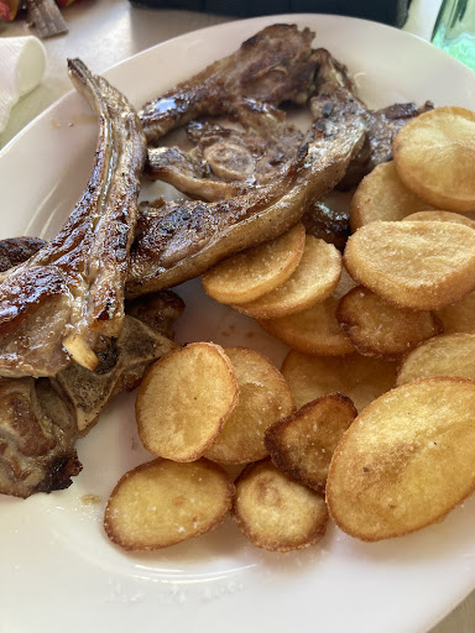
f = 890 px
How much is the width of the fried potato slice at pixel (167, 503), in centimeters? Use a full sentence. The physical width of the fried potato slice at pixel (167, 503) comes out to 2.9 cm.
Which is nearer to us in this shot, the grilled lamb chop at pixel (265, 126) or the fried potato slice at pixel (167, 503)? Use a full sentence. Looking at the grilled lamb chop at pixel (265, 126) and the fried potato slice at pixel (167, 503), the camera sits closer to the fried potato slice.
Compare the real-world size of the fried potato slice at pixel (167, 503) and the grilled lamb chop at pixel (265, 126). Which is larger? Use a full sentence. Going by longest dimension, the larger of the fried potato slice at pixel (167, 503) and the grilled lamb chop at pixel (265, 126) is the grilled lamb chop.
